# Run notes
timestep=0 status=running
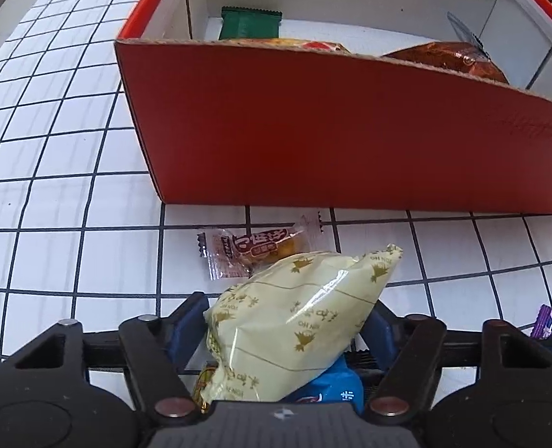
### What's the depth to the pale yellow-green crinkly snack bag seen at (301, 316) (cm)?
11.3

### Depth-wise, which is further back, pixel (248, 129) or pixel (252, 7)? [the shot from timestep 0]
pixel (252, 7)

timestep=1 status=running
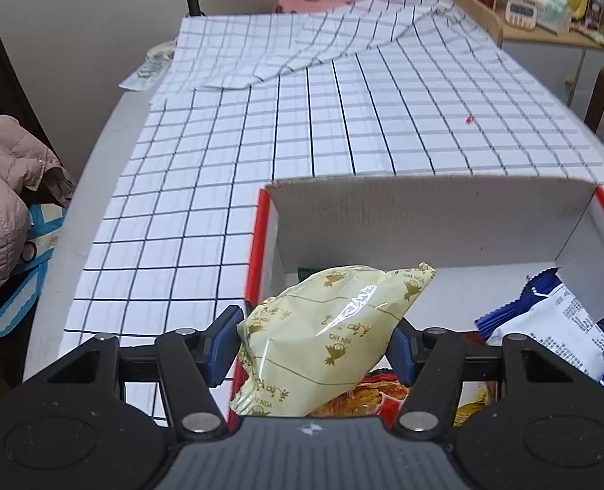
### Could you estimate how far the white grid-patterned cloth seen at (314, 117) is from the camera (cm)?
50.4

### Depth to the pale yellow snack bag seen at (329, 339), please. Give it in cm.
11.5

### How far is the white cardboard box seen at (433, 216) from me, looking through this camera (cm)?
28.0

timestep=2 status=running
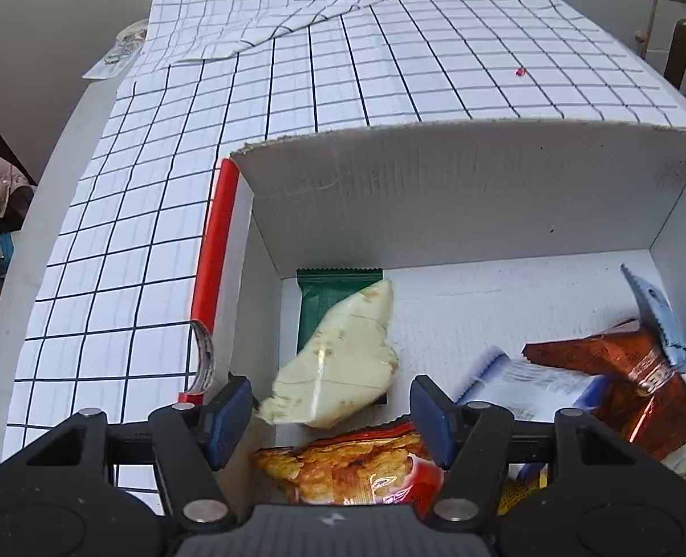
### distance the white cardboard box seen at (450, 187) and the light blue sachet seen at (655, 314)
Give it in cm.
13.2

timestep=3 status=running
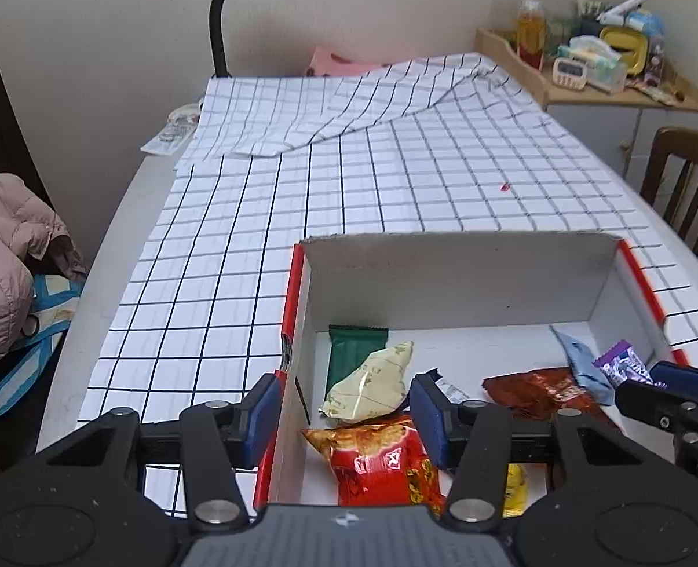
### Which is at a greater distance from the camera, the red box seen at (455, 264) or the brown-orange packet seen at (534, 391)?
red box

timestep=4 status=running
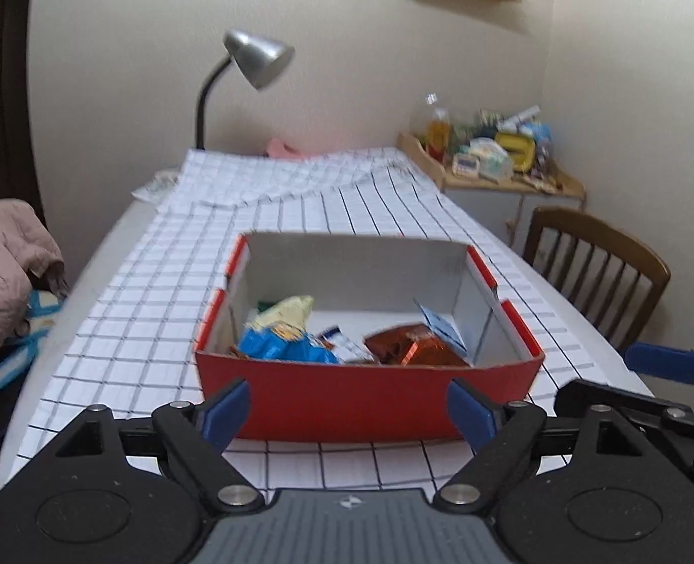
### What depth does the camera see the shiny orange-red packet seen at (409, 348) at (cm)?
36.3

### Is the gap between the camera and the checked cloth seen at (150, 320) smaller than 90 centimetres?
yes

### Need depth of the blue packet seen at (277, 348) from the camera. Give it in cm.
27.6

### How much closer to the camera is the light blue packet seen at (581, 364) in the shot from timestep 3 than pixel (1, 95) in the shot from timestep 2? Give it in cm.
45.9

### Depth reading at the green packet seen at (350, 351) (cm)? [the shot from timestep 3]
38.4

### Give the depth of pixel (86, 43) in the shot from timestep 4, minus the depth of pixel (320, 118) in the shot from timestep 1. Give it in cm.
28.9

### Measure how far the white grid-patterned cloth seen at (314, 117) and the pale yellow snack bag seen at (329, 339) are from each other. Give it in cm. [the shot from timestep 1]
44.3

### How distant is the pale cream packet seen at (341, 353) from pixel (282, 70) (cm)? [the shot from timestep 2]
39.1

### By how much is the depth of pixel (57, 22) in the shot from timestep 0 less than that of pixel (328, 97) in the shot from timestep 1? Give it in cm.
23.9

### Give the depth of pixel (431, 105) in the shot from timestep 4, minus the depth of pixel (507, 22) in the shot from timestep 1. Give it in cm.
42.3

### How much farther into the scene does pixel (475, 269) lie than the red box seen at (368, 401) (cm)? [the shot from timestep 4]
14.2

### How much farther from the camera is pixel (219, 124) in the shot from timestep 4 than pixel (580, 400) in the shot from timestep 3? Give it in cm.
80.1

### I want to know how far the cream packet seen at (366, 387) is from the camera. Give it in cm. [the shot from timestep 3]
29.1

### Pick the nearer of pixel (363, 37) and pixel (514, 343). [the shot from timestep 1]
pixel (514, 343)

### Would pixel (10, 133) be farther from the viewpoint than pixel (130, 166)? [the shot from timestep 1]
yes

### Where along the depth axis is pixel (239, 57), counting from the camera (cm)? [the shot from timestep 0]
11.1

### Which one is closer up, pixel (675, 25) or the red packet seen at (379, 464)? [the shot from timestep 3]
red packet seen at (379, 464)

